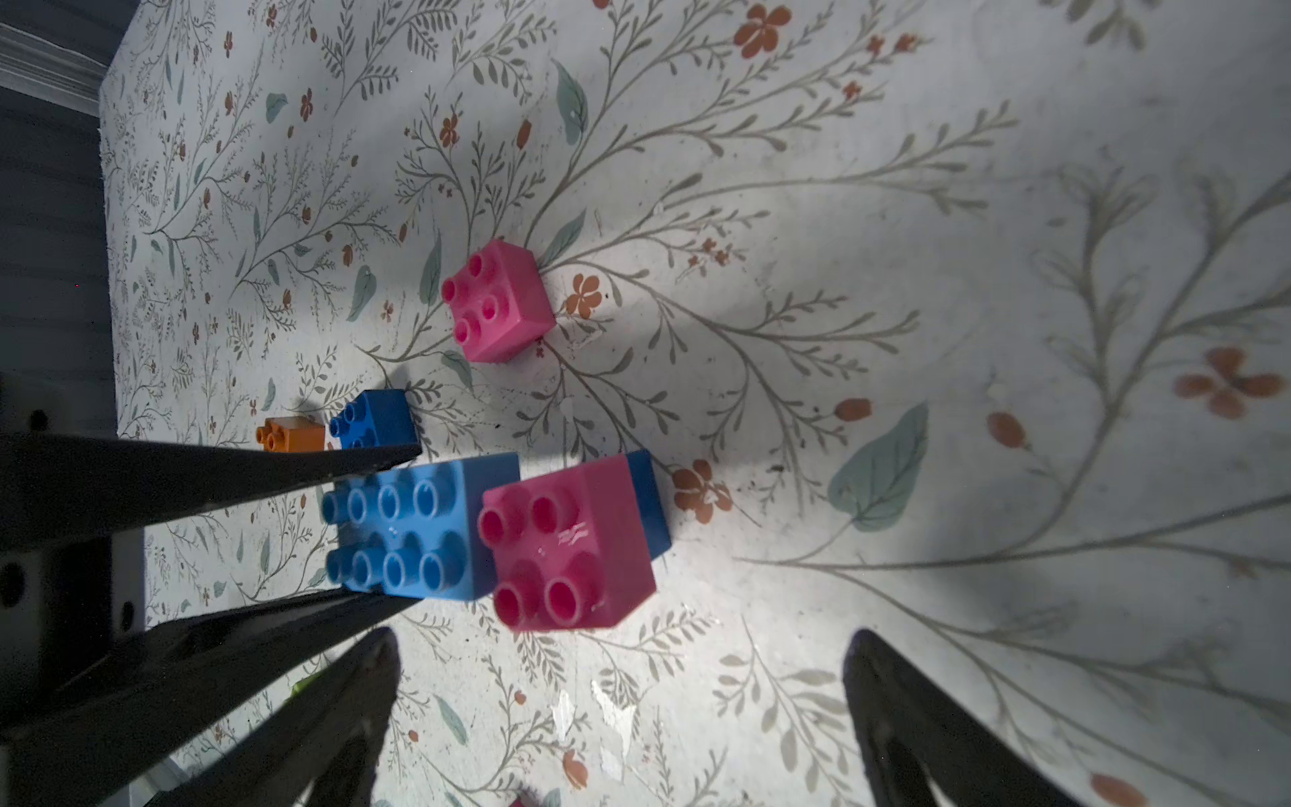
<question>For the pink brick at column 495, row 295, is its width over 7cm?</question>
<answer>No</answer>
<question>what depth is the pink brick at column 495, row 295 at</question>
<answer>15.6cm</answer>
